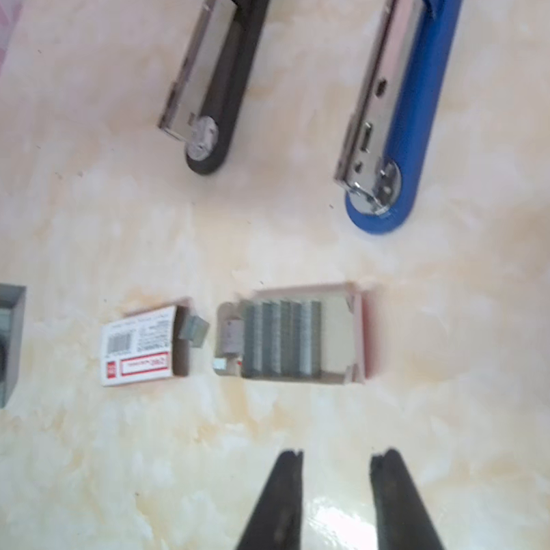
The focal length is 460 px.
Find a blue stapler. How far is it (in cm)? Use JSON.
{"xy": [387, 140], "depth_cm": 21.5}
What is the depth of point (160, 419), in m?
0.28
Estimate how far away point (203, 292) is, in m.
0.29
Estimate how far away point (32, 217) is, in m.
0.43
